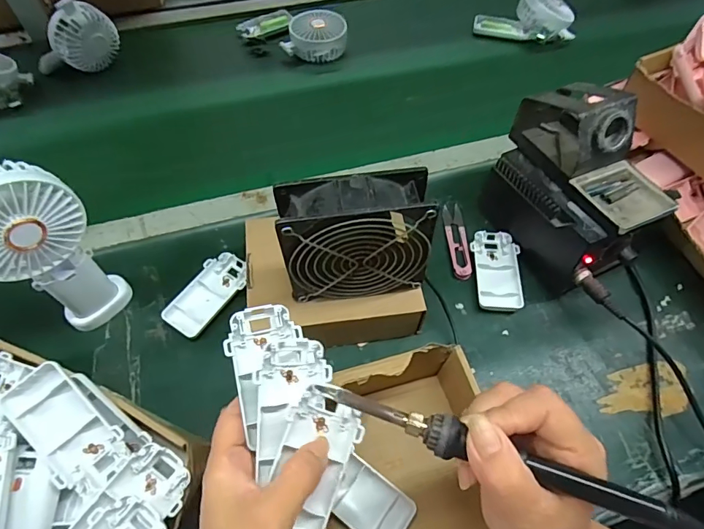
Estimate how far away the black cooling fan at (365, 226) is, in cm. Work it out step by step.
Edge pixels: (275, 225), (435, 225)
True size ≈ 13.4 cm
Size in pixels = 435 - 275 = 160 px
Focal length ≈ 440 px
Depth = focal length × true size / size in pixels = 440 × 13.4 / 160 = 36.9 cm
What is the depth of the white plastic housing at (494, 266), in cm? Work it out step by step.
Edge pixels: (493, 231), (500, 311)
True size ≈ 8.8 cm
Size in pixels = √((500 - 493)² + (311 - 231)²) = 80 px
Depth = focal length × true size / size in pixels = 440 × 8.8 / 80 = 48.4 cm
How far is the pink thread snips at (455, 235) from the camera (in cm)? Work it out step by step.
Edge pixels: (449, 200), (465, 280)
True size ≈ 9.3 cm
Size in pixels = √((465 - 449)² + (280 - 200)²) = 82 px
Depth = focal length × true size / size in pixels = 440 × 9.3 / 82 = 49.9 cm
